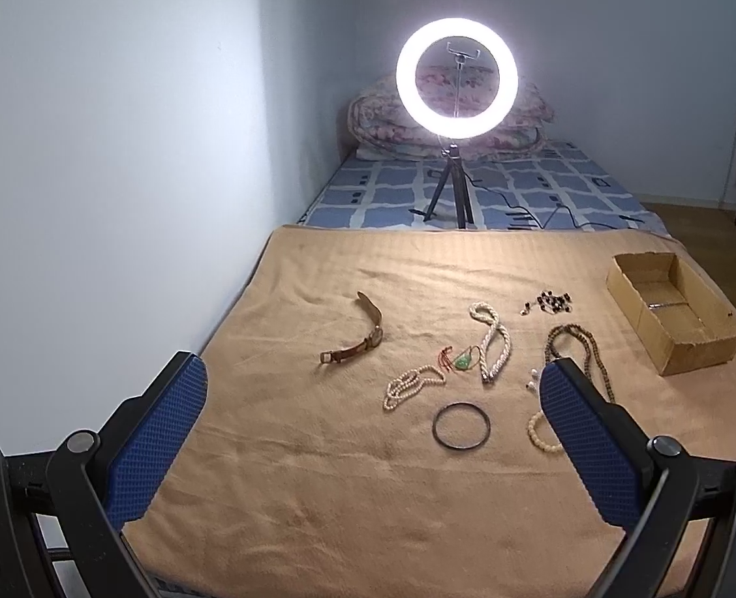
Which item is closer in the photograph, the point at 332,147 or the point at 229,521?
the point at 229,521

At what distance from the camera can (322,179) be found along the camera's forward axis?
1200mm

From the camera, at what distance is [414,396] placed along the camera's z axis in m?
0.513

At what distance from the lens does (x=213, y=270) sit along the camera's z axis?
64.0 cm

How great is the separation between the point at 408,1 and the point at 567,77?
0.833 meters

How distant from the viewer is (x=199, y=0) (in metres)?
0.457

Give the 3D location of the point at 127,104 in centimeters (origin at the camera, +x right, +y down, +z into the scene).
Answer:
(-29.4, -22.4, 38.1)

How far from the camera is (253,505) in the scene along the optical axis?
1.268 ft

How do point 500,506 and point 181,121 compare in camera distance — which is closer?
point 500,506

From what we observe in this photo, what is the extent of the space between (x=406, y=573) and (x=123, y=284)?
17.50 inches

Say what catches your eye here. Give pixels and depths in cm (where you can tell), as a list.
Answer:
- longer white bead necklace [492, 345]
- black bangle [461, 426]
- cream bead bracelet [539, 430]
- brown bead necklace [574, 348]
- blanket [303, 485]: 41.1 cm
- short pearl strand [411, 385]

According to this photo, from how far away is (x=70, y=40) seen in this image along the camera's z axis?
262 millimetres

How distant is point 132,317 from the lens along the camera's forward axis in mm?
448

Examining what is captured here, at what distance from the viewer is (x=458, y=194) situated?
862mm

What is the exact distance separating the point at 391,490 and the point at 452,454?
8.3cm

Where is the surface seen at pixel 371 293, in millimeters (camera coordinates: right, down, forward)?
(6, -9, 705)

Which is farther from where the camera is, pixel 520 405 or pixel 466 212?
pixel 466 212

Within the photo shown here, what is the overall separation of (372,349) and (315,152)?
744mm
